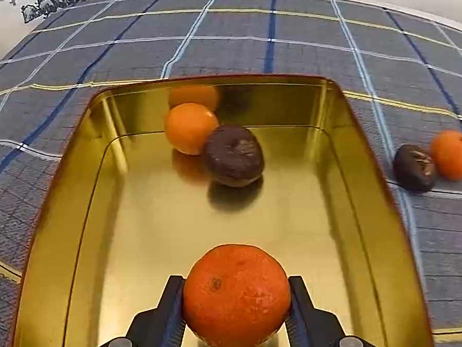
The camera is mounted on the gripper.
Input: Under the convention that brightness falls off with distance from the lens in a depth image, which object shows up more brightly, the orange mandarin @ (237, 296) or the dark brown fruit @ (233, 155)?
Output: the orange mandarin
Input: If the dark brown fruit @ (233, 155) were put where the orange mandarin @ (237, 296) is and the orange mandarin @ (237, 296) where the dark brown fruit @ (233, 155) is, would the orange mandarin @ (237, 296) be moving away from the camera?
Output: yes
